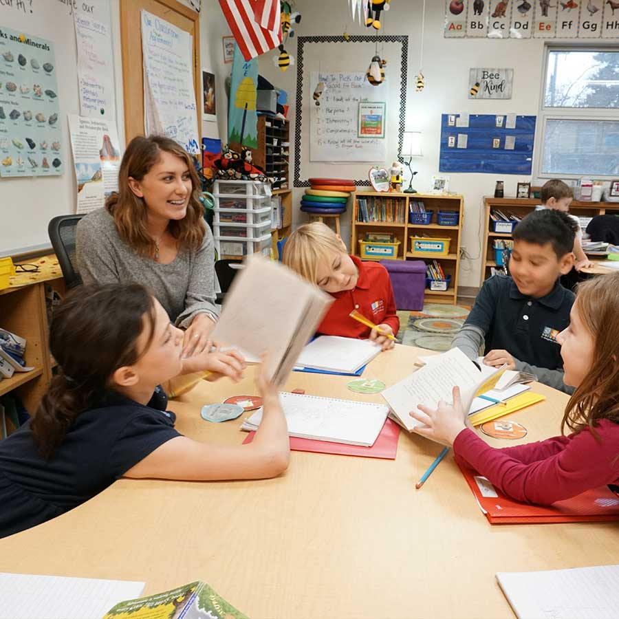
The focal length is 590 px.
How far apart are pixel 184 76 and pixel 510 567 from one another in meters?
3.65

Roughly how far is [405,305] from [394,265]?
37cm

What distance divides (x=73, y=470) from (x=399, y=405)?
0.66 m

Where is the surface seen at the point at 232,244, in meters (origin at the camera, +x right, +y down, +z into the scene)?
(-0.55, -0.46, 4.18)

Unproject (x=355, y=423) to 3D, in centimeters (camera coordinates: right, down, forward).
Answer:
(10, 24, 124)

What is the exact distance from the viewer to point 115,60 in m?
3.02

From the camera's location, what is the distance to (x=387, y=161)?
5.63 m

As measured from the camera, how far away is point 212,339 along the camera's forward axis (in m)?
1.16

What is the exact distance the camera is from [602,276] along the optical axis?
3.27 ft

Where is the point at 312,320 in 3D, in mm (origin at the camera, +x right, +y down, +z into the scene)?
(5, 19, 1021)

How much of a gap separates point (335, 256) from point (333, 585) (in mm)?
1234

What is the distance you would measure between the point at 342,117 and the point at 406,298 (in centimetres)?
187

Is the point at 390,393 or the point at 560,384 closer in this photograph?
the point at 390,393

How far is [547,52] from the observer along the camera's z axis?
17.3 ft

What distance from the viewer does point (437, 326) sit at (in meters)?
4.73

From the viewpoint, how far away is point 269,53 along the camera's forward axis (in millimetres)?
5449

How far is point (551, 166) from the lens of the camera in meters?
5.51

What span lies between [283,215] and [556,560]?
191 inches

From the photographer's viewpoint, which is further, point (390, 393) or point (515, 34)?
point (515, 34)

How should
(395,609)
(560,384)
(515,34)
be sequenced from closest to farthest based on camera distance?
(395,609), (560,384), (515,34)

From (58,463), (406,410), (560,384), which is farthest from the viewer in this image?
(560,384)

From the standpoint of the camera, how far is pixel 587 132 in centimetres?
539

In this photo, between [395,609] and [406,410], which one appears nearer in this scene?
[395,609]
